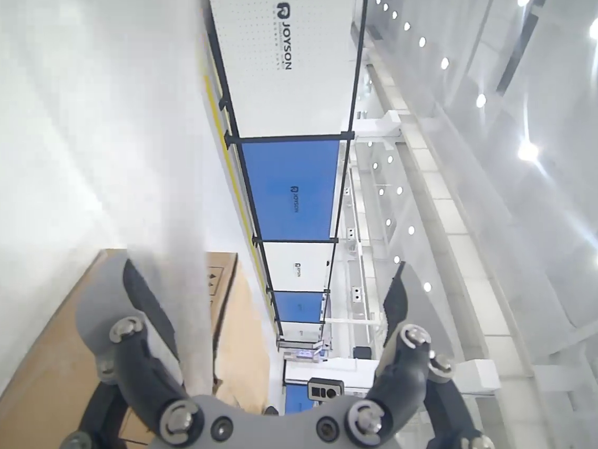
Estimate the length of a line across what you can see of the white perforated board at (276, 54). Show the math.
Real span ≈ 90.6 cm
Endpoints: (221, 56), (355, 53)
Span in the image = sqrt((355 - 221)^2 + (56 - 53)^2) = 134 px
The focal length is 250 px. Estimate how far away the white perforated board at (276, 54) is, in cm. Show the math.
Distance = focal length * real span / span in the image = 250 * 90.6 / 134 = 169.0 cm
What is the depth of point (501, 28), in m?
3.440
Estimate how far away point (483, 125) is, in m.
4.407
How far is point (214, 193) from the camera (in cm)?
196.0
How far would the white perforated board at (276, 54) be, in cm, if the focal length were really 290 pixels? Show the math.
Distance = focal length * real span / span in the image = 290 * 90.6 / 134 = 196.1 cm
